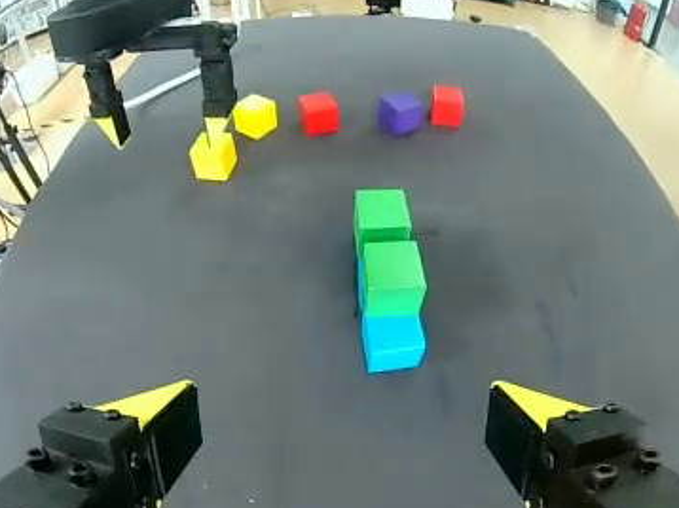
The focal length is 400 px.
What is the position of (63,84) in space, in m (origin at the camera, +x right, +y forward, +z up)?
(-2.046, 2.240, 1.231)

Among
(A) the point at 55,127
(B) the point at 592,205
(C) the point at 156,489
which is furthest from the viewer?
(A) the point at 55,127

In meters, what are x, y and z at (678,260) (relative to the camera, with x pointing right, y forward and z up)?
(0.307, 0.269, -0.007)

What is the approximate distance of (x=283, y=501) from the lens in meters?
0.18

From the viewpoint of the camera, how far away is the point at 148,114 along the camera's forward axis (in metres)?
0.42

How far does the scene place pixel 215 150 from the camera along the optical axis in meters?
0.32

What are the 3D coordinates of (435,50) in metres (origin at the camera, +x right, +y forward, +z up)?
(0.132, 0.500, 0.287)

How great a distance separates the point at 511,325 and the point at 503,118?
254 millimetres

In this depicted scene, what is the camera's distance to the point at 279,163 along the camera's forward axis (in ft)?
1.14

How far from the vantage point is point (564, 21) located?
2.83 m

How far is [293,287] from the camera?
0.27m

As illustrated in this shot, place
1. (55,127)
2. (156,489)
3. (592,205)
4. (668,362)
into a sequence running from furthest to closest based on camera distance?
(55,127), (592,205), (668,362), (156,489)

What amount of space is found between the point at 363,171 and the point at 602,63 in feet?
10.07

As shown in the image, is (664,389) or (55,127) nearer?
(664,389)

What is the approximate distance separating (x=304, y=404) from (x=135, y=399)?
14.1cm

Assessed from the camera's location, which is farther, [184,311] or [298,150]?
[298,150]

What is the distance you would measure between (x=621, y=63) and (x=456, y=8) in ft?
4.76

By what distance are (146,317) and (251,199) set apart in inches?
4.97

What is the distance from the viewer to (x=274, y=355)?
0.778 ft

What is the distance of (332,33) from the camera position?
0.54m

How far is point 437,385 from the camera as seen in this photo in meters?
0.22

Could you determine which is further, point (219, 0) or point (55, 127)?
point (219, 0)

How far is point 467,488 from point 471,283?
138 millimetres
